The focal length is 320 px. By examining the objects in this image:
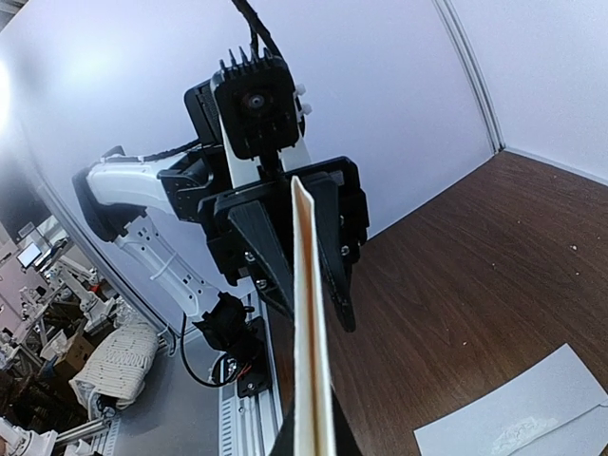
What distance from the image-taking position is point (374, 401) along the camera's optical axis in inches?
15.34

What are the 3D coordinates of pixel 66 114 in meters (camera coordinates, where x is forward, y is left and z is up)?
(0.528, 0.521, 0.240)

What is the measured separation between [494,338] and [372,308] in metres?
0.223

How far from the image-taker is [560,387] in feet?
0.839

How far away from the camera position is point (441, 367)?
37.8 cm

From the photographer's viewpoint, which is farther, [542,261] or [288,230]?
[542,261]

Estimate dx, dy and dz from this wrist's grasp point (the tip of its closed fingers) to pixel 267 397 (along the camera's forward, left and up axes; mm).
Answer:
(393, 71, -233)

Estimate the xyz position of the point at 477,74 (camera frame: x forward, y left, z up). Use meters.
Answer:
(0.660, -0.416, 0.373)

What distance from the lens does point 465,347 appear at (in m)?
0.382

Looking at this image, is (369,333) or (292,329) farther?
(292,329)

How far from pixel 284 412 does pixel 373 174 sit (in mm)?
531

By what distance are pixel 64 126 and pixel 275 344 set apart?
25.33 inches

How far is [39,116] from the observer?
0.508 metres

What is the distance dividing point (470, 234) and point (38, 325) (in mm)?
3801

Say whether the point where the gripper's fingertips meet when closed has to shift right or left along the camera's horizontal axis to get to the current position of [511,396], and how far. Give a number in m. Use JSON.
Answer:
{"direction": "right", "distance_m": 0.235}

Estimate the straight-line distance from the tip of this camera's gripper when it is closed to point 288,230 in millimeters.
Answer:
111

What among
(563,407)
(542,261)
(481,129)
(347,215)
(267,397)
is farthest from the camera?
(481,129)

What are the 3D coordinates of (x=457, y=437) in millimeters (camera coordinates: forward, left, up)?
(287, -170, -242)

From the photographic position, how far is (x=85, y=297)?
3.694 feet

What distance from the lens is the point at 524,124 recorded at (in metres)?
0.613

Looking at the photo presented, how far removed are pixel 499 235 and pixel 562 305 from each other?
19.5 cm

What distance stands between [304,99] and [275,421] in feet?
1.964

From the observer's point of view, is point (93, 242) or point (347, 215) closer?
point (347, 215)

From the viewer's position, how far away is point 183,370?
65.6cm

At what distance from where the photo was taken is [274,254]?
149 mm

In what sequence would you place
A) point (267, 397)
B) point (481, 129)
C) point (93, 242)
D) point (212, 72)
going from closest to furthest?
point (267, 397), point (212, 72), point (93, 242), point (481, 129)

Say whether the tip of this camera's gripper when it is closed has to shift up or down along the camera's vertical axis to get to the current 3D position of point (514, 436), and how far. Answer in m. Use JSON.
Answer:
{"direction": "down", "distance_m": 0.174}
